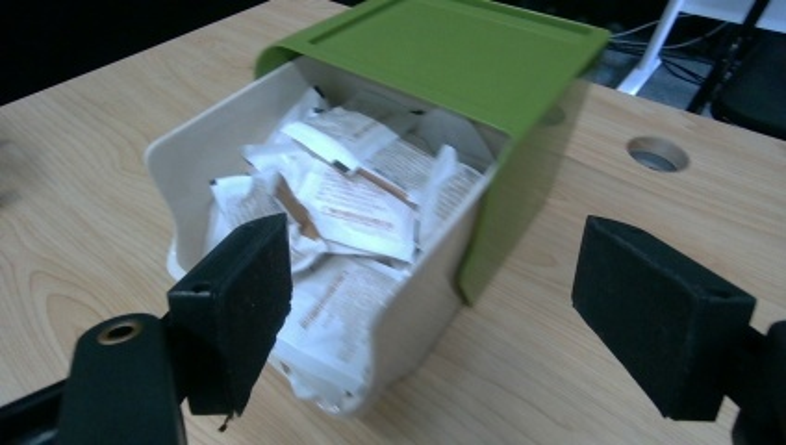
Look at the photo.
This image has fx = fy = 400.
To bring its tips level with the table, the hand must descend 13.4 centimetres.
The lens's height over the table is 22.2 centimetres.
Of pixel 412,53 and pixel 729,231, pixel 412,53 is higher.
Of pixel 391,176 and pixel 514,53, pixel 391,176 is lower.
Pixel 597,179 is 0.0 centimetres above the table.
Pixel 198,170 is 8.9 centimetres above the table.
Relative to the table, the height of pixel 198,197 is 7.5 centimetres.
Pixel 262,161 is 8.8 centimetres above the table.
